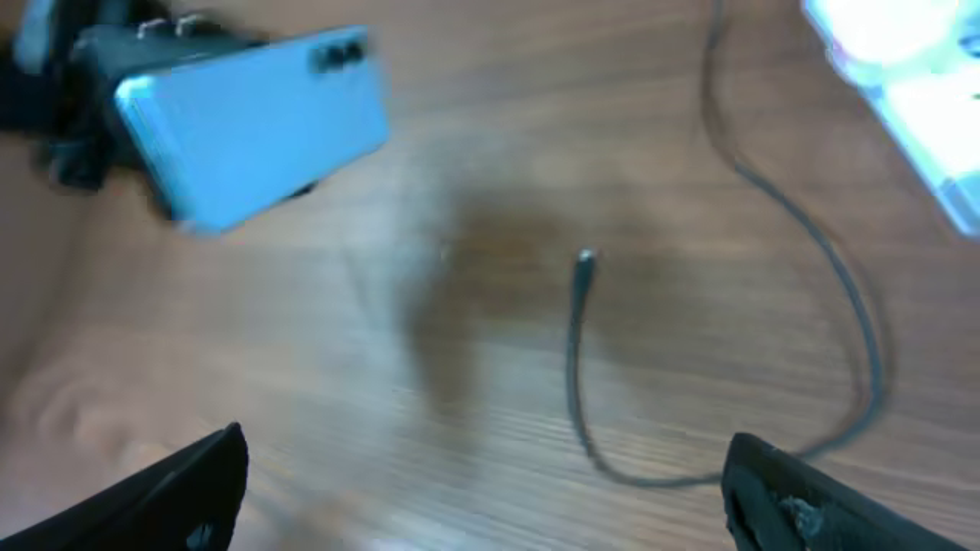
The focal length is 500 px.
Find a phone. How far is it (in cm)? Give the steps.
Position in the image: (250, 120)
Edge pixels: (239, 52), (274, 204)
Size in the image = √((274 - 239)² + (204 - 52)²) = 156 px
Actual size ≈ 7.1 cm
Depth = focal length × actual size / size in the image = 500 × 7.1 / 156 = 22.8 cm
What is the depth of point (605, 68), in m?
0.433
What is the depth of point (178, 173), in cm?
21.0
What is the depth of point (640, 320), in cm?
35.3
